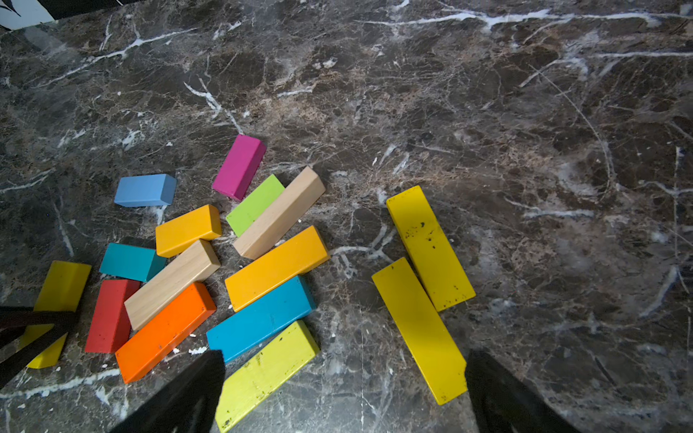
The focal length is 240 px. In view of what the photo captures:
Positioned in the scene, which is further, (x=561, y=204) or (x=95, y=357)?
(x=95, y=357)

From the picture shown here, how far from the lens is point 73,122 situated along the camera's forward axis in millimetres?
337

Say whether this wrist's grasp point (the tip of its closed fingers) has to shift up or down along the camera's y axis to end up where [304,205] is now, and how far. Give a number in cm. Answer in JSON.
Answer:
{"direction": "up", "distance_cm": 6.5}

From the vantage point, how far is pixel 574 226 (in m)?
0.187

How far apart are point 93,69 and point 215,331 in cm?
42.8

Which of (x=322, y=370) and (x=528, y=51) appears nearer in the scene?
(x=322, y=370)

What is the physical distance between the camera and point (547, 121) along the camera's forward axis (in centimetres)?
21.3

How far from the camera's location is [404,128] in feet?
0.776

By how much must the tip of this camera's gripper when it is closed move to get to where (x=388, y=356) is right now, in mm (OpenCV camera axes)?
(35, 46, 92)

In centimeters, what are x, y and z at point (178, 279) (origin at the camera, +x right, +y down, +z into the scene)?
(-15.2, 5.0, 22.6)

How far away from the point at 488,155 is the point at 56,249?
0.473 m

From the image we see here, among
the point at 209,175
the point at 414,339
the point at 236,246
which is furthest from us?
the point at 209,175

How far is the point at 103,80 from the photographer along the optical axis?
349 millimetres

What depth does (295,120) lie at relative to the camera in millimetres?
263

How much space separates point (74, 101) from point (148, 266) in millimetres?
306

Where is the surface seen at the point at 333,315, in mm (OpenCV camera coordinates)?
(-8, 72, 204)

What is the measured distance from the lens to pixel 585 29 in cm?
23.0

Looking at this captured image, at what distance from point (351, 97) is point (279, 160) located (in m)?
0.099

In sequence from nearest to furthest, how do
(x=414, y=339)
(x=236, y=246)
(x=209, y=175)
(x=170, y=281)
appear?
(x=414, y=339), (x=236, y=246), (x=170, y=281), (x=209, y=175)

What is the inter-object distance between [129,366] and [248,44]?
350 millimetres

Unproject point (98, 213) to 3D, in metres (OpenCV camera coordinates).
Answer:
(-0.285, -0.010, 0.284)

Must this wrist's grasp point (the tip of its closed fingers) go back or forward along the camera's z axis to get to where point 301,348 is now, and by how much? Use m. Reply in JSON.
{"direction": "forward", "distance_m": 0.092}

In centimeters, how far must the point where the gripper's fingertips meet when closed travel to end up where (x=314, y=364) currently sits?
11.8

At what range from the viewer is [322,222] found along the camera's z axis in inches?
8.96

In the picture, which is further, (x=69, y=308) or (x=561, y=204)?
(x=69, y=308)

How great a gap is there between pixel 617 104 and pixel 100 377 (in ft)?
1.685

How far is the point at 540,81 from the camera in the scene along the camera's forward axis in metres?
0.224
